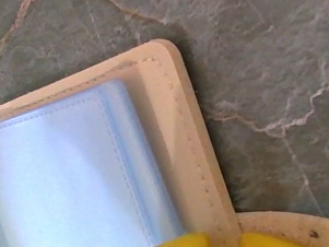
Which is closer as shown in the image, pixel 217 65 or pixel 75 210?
pixel 217 65

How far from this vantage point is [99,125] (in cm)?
10.8

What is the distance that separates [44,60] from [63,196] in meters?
0.037

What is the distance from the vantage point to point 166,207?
0.334 ft

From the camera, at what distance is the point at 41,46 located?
119 mm

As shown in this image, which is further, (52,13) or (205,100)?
(52,13)

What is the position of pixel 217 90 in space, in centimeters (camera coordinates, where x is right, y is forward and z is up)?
(1.1, 9.0, 0.7)

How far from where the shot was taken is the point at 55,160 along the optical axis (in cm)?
12.0

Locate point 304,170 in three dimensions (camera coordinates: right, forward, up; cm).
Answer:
(2.8, 8.2, -0.9)

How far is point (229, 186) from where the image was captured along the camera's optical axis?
94mm

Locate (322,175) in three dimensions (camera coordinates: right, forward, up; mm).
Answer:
(30, 80, -10)

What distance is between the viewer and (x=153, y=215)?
4.11 inches

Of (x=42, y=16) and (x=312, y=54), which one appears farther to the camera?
(x=42, y=16)

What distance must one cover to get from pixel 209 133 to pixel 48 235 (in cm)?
6.3

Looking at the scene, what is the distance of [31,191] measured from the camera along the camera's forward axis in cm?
13.0

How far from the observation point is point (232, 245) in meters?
0.094

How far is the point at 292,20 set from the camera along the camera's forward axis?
0.076 m

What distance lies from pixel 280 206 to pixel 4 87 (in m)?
0.089

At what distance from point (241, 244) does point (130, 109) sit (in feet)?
0.128

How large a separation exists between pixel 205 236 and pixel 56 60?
6.1 centimetres
